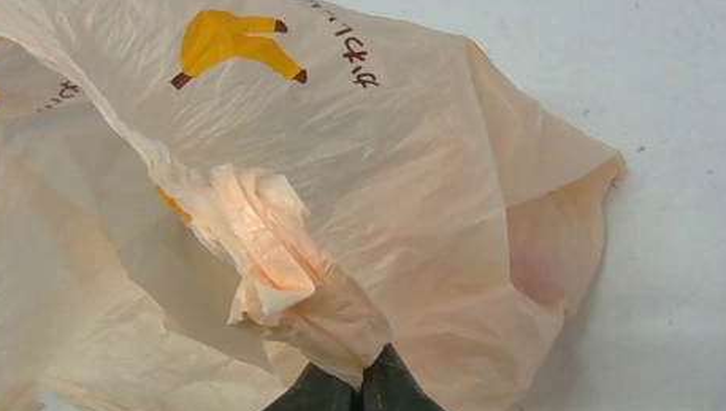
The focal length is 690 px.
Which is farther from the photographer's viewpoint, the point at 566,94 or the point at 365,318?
the point at 566,94

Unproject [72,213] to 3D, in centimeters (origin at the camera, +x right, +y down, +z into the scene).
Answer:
(-13.4, 0.4, 31.9)

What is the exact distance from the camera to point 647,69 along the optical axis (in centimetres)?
45.8

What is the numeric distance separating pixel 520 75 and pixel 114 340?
0.321 metres

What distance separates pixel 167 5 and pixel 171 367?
164mm

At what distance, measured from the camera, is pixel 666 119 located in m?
0.434

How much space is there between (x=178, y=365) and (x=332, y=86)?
0.160 metres

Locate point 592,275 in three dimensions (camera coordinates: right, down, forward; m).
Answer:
(0.132, 0.040, 0.392)

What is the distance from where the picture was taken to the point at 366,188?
225 mm

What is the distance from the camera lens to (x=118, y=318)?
0.330 m

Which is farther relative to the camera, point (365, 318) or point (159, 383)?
point (159, 383)

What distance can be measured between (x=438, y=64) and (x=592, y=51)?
0.270 metres

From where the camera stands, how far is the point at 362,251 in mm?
220

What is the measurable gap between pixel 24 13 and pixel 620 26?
1.280 feet

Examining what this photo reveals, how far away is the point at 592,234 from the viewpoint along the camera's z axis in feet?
1.301

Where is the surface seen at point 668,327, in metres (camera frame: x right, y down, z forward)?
(0.166, 0.066, 0.368)

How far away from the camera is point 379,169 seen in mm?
228

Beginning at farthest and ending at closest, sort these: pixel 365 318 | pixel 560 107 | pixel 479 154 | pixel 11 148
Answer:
pixel 560 107
pixel 11 148
pixel 479 154
pixel 365 318

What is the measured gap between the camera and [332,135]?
0.737ft

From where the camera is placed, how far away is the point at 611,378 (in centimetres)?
36.4

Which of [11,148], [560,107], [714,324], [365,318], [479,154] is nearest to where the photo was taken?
[365,318]

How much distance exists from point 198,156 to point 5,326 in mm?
179

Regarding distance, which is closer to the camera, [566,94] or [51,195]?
[51,195]
